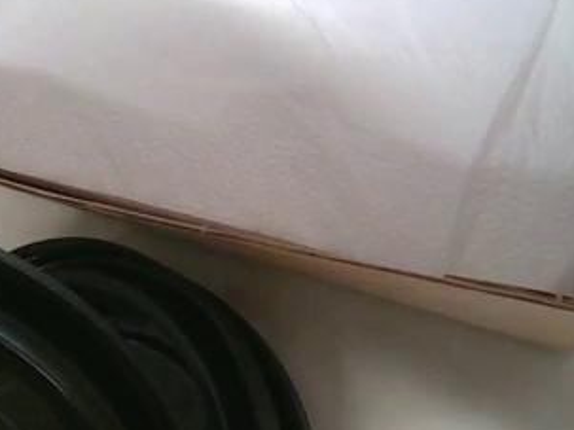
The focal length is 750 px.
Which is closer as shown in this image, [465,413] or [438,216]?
[438,216]

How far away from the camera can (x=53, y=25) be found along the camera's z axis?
0.148 m

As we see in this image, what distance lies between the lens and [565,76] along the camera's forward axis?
0.397 ft

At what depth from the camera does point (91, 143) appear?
141 millimetres

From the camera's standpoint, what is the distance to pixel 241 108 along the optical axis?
0.133 meters

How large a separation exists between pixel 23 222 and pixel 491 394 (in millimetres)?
112

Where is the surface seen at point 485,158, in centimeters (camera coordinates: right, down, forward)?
(3.0, -0.8, 12.1)

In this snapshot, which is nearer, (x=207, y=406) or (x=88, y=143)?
(x=207, y=406)

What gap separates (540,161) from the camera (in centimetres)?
12.0

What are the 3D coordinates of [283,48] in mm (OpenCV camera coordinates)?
(-1, -29, 133)

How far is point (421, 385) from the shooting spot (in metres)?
0.146

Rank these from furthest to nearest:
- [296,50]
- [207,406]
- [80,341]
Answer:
[296,50], [207,406], [80,341]

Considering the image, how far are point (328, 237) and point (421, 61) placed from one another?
3.2 cm

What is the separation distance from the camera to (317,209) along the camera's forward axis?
127 millimetres

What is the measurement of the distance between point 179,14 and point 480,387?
89 millimetres

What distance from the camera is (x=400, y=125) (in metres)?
0.125

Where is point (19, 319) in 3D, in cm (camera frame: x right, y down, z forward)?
(-3.0, 1.2, 8.1)

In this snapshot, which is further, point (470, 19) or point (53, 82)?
point (53, 82)

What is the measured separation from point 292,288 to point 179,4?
0.199 ft

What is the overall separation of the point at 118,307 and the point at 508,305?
0.060m

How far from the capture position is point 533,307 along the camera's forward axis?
0.309 feet

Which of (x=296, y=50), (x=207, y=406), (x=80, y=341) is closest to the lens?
(x=80, y=341)
